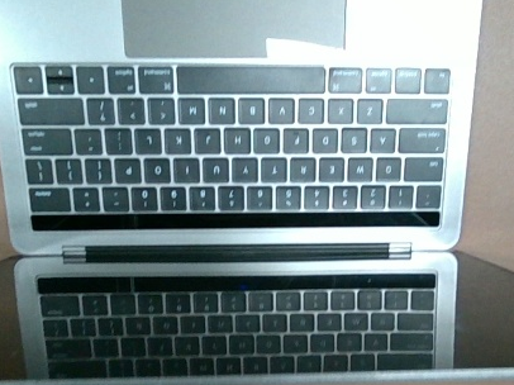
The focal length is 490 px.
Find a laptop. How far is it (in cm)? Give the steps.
Position in the image: (233, 131)
Edge pixels: (1, 165), (465, 165)
Span in the image = 465 - 1 = 464 px
True span ≈ 30.2 cm
Distance from the camera = focal length * true span / span in the image = 490 * 30.2 / 464 = 31.9 cm
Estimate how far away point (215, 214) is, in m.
0.33
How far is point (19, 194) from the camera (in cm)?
31.7
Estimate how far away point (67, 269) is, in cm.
30.3
